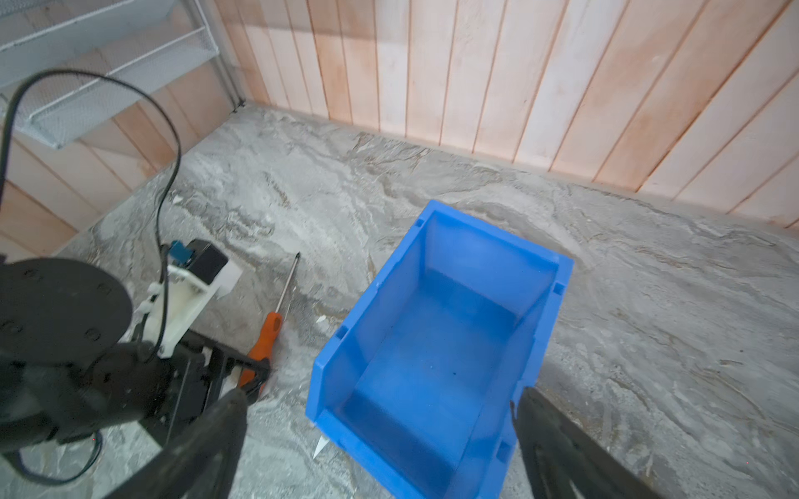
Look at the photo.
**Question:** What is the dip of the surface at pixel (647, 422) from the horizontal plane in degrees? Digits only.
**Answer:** 0

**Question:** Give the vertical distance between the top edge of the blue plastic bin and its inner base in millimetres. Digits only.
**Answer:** 107

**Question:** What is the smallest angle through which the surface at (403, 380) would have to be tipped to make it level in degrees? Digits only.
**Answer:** 1

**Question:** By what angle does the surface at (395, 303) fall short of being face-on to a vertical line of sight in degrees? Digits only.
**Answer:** 88

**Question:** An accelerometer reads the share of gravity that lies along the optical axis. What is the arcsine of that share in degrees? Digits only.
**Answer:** 55

